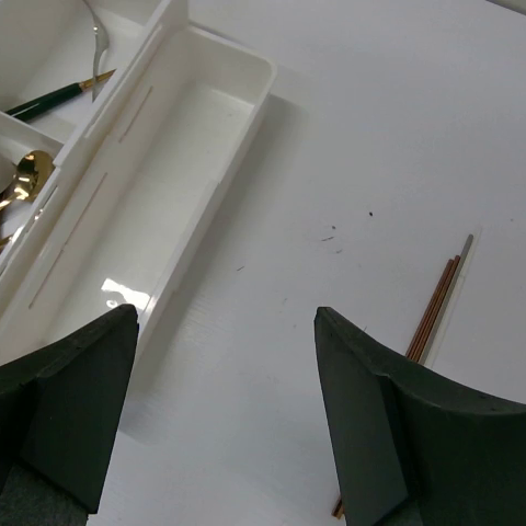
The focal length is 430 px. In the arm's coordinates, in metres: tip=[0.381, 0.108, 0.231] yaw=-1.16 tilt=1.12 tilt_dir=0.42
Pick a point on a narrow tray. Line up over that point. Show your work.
Narrow tray: at (166, 186)
Going straight down, the gripper lands at: (241, 347)
Offset right in the image: about -0.067 m
Offset up in the image: about 0.141 m
Image right, in the arm's axes = (cos(yaw), sin(yaw)) = (cos(-1.16), sin(-1.16)) = (0.399, -0.917)
Image up, in the arm's axes = (-sin(yaw), cos(yaw)) = (0.917, 0.399)
Move = offset right * image right + offset up * image up = -0.067 * (0.399, -0.917) + 0.141 * (0.917, 0.399) = (0.103, 0.118) m
Goal = tip + move = (0.381, 0.108) + (0.103, 0.118) = (0.484, 0.226) m
Length of the move = sqrt(0.103^2 + 0.118^2) = 0.157 m
Lined up already (within 0.02 m)? 0.157 >= 0.02, so no
